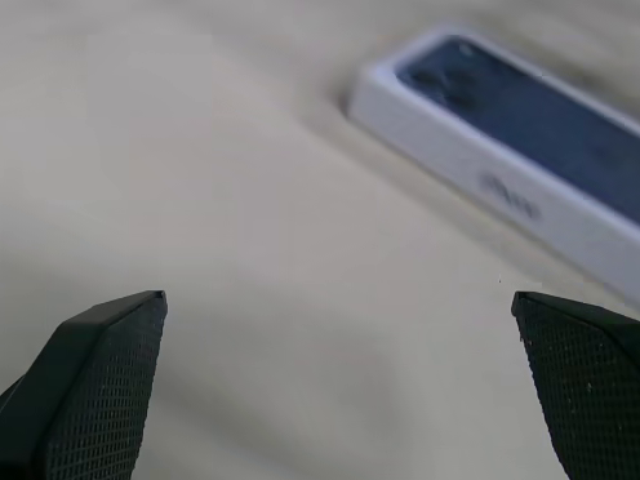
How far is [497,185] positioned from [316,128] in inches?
3.64

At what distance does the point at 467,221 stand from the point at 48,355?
205 mm

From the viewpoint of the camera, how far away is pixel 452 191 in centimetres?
25.2

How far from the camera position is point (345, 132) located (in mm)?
266

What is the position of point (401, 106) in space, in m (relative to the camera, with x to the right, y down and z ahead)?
(0.039, -0.063, 0.246)

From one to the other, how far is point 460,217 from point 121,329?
7.55 inches

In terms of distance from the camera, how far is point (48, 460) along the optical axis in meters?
0.054

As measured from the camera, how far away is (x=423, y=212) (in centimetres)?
23.9

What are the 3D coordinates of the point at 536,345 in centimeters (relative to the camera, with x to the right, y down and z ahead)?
(4.0, 2.0, 9.5)

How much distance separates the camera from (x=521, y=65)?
0.290 m

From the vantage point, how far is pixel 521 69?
28.7 centimetres

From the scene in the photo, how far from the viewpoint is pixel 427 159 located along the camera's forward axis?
0.250 metres

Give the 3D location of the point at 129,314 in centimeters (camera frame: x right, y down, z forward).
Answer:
(-3.1, 1.2, 8.1)

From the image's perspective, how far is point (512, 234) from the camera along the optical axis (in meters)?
0.241

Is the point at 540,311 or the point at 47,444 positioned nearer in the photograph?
the point at 47,444

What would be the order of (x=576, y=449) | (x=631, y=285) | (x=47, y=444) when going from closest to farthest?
1. (x=47, y=444)
2. (x=576, y=449)
3. (x=631, y=285)

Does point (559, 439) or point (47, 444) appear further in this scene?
point (559, 439)

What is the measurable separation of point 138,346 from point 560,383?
0.072 meters

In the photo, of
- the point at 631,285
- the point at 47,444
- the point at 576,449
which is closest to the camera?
the point at 47,444

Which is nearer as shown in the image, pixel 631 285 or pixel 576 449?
pixel 576 449

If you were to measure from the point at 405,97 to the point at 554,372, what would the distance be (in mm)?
181

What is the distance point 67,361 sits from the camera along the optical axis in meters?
0.065
